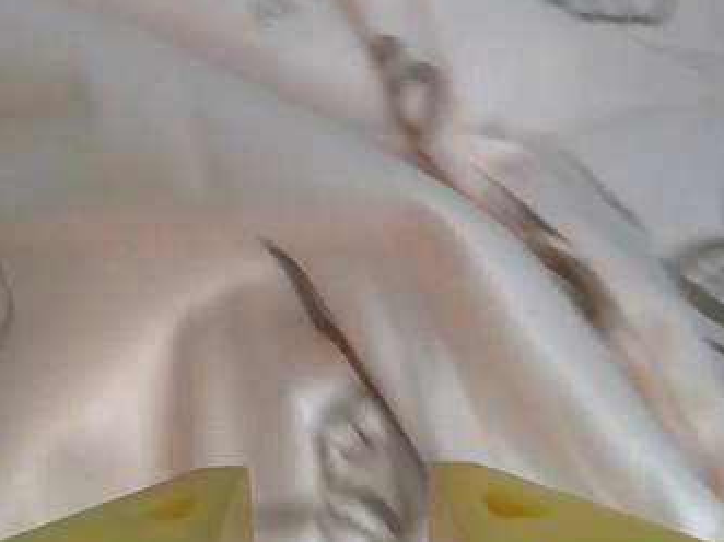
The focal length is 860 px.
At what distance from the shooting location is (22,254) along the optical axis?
0.382ft

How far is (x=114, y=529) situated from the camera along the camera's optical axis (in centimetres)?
7.6

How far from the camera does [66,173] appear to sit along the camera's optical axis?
117 millimetres

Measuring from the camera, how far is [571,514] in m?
0.079

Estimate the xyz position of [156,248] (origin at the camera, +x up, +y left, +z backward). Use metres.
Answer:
(0.003, 0.030, -0.124)

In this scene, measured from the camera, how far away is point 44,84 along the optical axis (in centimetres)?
11.6

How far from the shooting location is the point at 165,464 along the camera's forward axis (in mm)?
125

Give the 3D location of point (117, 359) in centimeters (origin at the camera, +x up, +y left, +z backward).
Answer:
(-1.2, 3.5, -12.2)

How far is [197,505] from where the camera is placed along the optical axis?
0.082 meters

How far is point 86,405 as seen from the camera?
0.394 ft

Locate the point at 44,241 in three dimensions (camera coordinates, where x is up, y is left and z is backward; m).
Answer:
(0.004, 0.044, -0.117)

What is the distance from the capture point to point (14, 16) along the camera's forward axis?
113 mm
